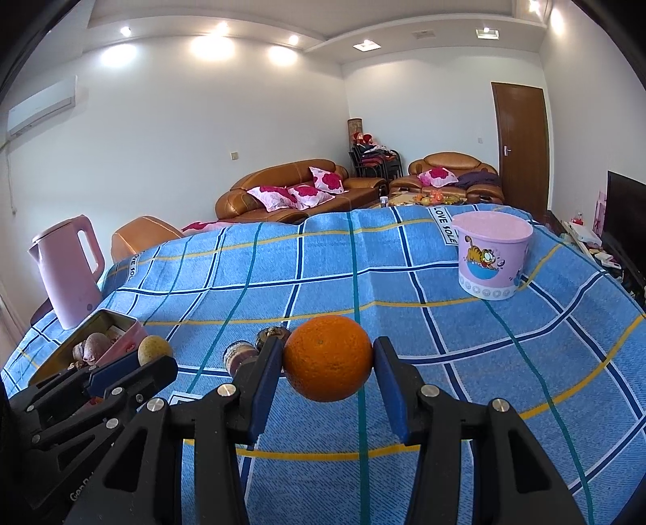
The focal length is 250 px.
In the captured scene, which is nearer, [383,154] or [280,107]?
[280,107]

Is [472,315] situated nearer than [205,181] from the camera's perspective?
Yes

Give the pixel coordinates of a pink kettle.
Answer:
(69, 271)

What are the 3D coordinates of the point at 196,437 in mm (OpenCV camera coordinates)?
(-36, 44, 52)

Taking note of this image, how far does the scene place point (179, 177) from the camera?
1.997m

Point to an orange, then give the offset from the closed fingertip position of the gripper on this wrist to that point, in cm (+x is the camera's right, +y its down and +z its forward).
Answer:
[328,358], offset (0.0, -0.1, -2.4)

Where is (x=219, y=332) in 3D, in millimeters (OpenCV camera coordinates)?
(-124, 63, 266)

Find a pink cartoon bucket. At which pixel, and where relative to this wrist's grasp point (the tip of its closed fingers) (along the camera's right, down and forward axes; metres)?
[491,259], offset (0.174, -0.057, 0.090)

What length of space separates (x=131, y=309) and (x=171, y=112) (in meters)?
2.486

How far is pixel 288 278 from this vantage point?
347 mm

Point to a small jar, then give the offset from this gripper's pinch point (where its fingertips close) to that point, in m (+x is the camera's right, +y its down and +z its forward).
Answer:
(238,355), offset (-0.072, 0.027, 0.058)

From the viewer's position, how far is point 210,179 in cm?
228.2

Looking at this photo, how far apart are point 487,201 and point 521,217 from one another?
8.908ft

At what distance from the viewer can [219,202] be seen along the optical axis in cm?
235.8

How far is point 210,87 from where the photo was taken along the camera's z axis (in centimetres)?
189.8

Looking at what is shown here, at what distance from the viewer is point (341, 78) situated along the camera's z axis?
3458 millimetres

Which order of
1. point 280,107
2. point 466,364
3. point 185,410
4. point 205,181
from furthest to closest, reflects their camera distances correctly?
point 280,107 > point 205,181 > point 466,364 > point 185,410

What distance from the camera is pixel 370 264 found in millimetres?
339

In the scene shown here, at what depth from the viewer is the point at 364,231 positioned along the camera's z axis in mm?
369

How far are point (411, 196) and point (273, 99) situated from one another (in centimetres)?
224.8

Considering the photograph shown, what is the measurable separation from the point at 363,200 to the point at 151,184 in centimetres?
233.5
